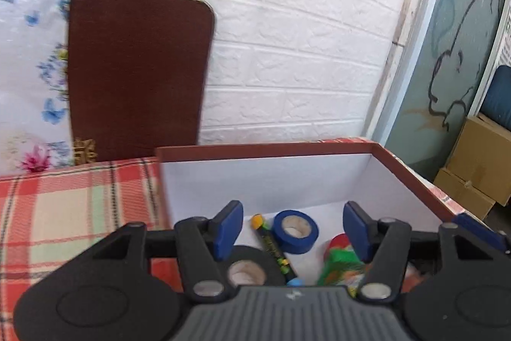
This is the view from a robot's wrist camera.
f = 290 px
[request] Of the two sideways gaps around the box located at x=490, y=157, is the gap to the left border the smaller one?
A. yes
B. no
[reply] B.
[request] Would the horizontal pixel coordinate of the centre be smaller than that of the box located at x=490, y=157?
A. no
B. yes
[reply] B.
